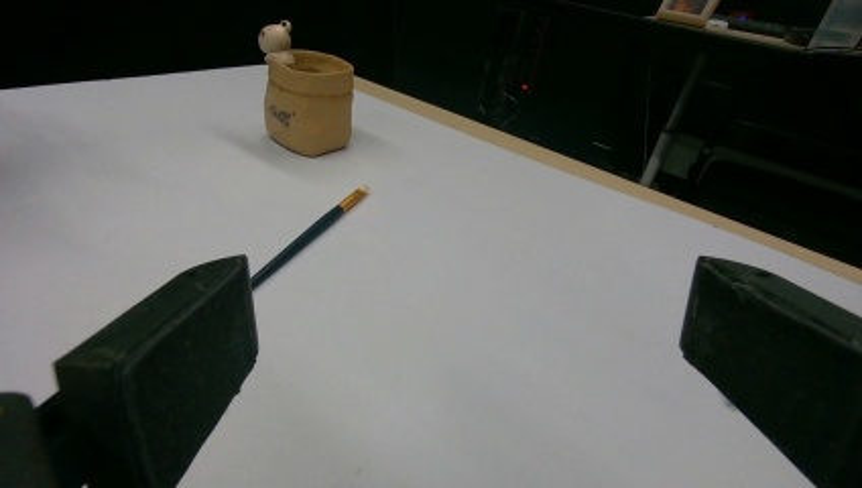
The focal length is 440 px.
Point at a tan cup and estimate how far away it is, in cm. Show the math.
Location: (310, 86)
Endpoints: (265, 103), (350, 103)
Apparent span = 350 − 265 = 85 px
Actual span ≈ 7.8 cm
Depth = focal length × actual span ÷ apparent span = 440 × 7.8 ÷ 85 = 40.4 cm
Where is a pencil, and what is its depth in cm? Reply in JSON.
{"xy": [330, 218], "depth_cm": 31.8}
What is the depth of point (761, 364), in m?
0.072
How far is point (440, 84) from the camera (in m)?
1.609
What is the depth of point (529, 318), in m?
0.266
